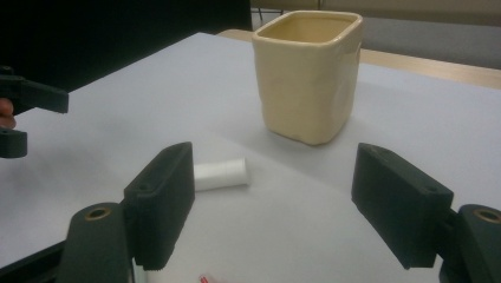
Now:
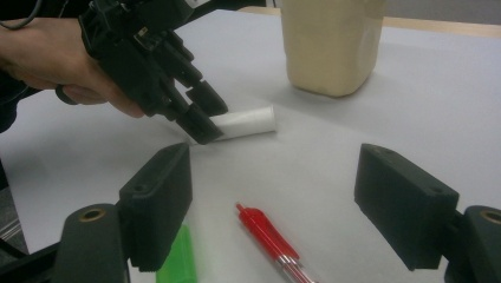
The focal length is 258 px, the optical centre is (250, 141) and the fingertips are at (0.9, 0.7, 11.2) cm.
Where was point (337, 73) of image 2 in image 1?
[312, 124]
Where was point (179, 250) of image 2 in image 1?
out of view
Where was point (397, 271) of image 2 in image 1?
out of view
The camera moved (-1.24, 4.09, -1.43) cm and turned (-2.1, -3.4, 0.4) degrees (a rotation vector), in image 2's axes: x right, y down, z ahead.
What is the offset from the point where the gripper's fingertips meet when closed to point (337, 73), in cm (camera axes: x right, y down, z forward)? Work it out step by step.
Match in image 1: (312, 124)
Lens distortion: small
Without the rotation = (312, 124) rotated by (2.1, 3.4, -0.4) degrees = (329, 114)
Shift in y = 114 − 73 = 41 px
Pixels from centre = 114 − 141 = -27 px
Depth = (focal length × move down − pixels from centre × move ahead) / shift = (258 × 4.09 − (-27) × (-1.43)) / 41 = (1055.22 − 38.61) / 41 = 1016.61 / 41 = 24.8 cm
Right of the camera = (x − centre x) × depth / focal length = (337 − 250) × 24.8 / 258 = 8.4 cm
Down from the camera = (y − centre y) × depth / focal length = (73 − 141) × 24.8 / 258 = -6.5 cm
From the fingertips = (right, down, depth) − fingertips = (8.4, -6.5, 24.8) − (0.9, 0.7, 11.2) = (7.5, -7.2, 13.6) cm
Between the fingers? no
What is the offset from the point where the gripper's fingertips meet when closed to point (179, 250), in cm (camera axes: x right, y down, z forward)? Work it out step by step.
Match in image 1: out of view, so can't triangulate
Estimated depth ≈ 16.5 cm
Right of the camera = (x − centre x) × depth / focal length = (179 − 250) × 16.5 / 258 = -4.5 cm
Down from the camera = (y − centre y) × depth / focal length = (250 − 141) × 16.5 / 258 = 7.0 cm
From the fingertips = (right, down, depth) − fingertips = (-4.5, 7.0, 16.5) − (0.9, 0.7, 11.2) = (-5.4, 6.3, 5.3) cm
Between the fingers? no
